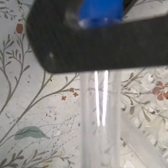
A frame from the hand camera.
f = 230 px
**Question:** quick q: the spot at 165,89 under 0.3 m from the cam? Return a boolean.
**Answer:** true

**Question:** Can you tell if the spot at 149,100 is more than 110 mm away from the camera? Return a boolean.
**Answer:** true

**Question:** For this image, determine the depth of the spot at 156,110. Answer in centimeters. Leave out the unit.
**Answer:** 19.8

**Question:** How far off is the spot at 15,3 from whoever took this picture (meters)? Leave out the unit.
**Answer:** 0.233

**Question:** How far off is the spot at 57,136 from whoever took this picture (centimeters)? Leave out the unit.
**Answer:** 18.9

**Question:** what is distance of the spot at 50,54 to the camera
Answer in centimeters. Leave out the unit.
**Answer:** 6.4

